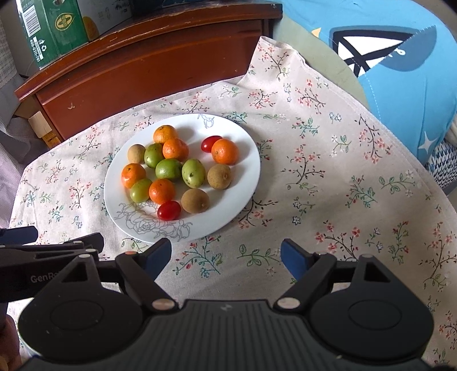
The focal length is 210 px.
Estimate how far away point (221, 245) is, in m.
0.21
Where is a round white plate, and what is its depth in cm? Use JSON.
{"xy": [138, 221], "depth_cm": 22.2}
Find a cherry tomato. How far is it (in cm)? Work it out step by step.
Location: (207, 144)
Opposite edges: (203, 151), (215, 135)
Size in the image = sqrt((215 - 203)**2 + (151 - 135)**2) = 20 px
Actual size ~ 2.5 cm
Distance = focal length * actual size / size in the image = 210 * 2.5 / 20 = 26.2 cm
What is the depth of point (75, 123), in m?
0.32
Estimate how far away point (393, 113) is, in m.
0.15
